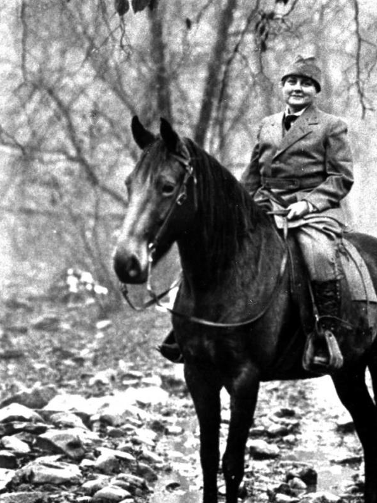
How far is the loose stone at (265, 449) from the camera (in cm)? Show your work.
Edges: (247, 449), (279, 449)
Actual span ≈ 26.4 cm
Apparent span = 279 − 247 = 32 px
Focal length ≈ 910 px
Depth = focal length × actual span / apparent span = 910 × 26.4 / 32 = 750.8 cm
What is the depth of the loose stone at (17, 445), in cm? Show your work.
Edges: (2, 437), (29, 453)
Actual span ≈ 23.2 cm
Apparent span = √((29 − 2)² + (453 − 437)²) = 31 px
Depth = focal length × actual span / apparent span = 910 × 23.2 / 31 = 681.0 cm
